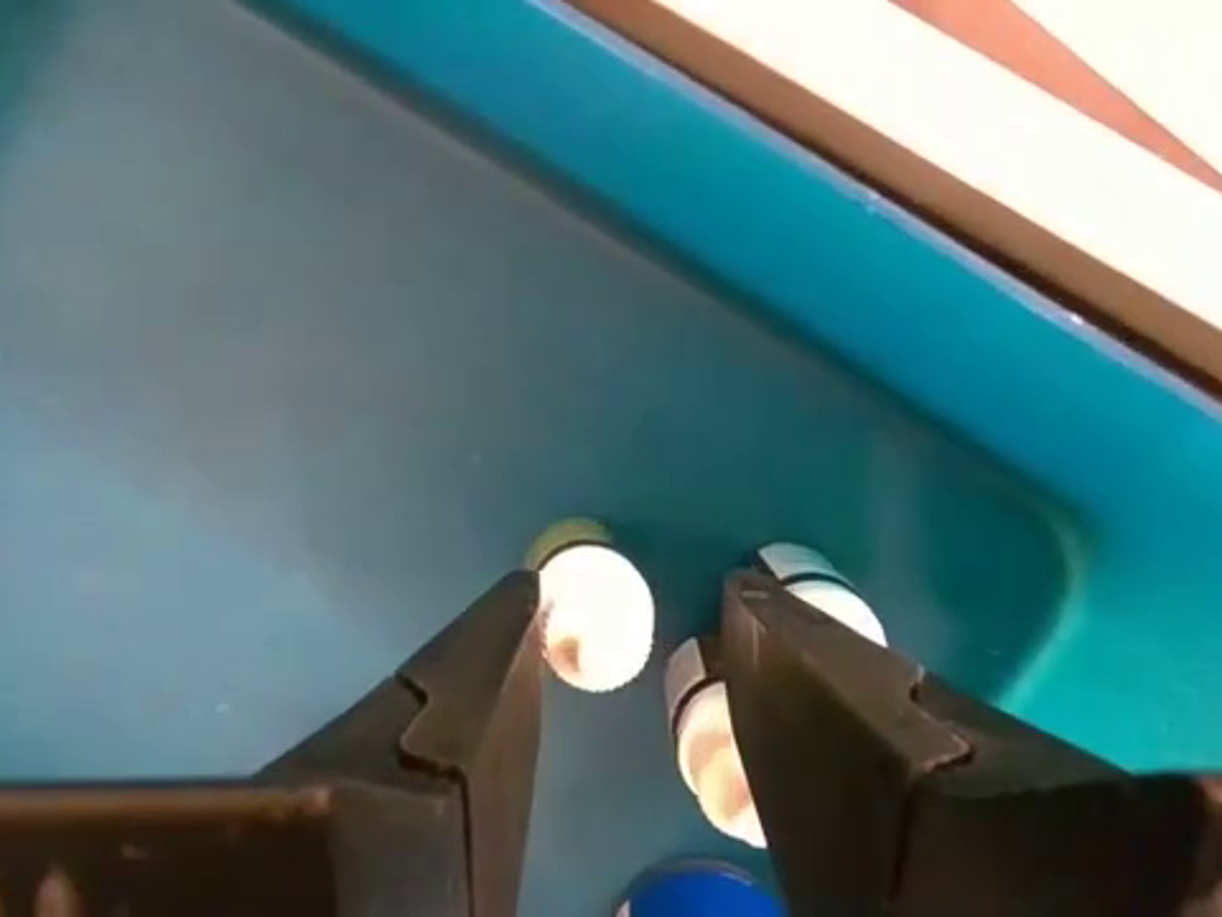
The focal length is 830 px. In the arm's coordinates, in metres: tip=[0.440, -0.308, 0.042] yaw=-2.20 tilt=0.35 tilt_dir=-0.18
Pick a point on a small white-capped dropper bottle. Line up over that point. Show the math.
Small white-capped dropper bottle: pixel (591, 612)
Spot straight below the gripper: (637, 597)
Error right in the image ≈ -0.006 m
Error up in the image ≈ -0.002 m
Image right, in the arm's axes = (cos(yaw), sin(yaw)) = (cos(-2.20), sin(-2.20)) = (-0.589, -0.808)
Image up, in the arm's axes = (-sin(yaw), cos(yaw)) = (0.808, -0.589)
Move = error right × image right + error up × image up = -0.006 × (-0.589, -0.808) + (-0.002) × (0.808, -0.589) = (0.002, 0.006) m
Target = tip + move = (0.440, -0.308) + (0.002, 0.006) = (0.442, -0.302) m
Length of the move = √(0.002² + 0.006²) = 0.006 m
Lined up already (within 0.02 m)? 0.006 < 0.02, so yes
